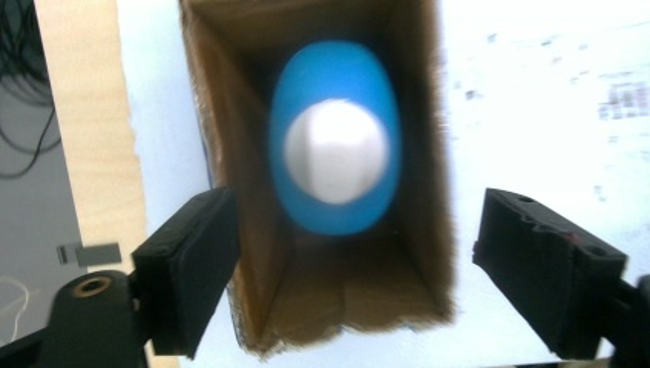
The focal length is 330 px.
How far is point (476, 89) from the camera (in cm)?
29.2
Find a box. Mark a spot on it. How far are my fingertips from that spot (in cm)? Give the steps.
Where the fingertips would meet: at (353, 206), depth: about 11.4 cm
Box: at (247, 43), depth: about 18.6 cm
Forward = object depth - fingertip depth = 18.6 - 11.4 = 7.2 cm
Right of the fingertips: about -5.3 cm
Down from the fingertips: about -8.6 cm
Distance = sqrt(forward^2 + right^2 + down^2) = sqrt(7.2^2 + (-5.3)^2 + (-8.6)^2) = 12.4 cm
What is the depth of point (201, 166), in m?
0.31
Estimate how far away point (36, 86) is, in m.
0.97
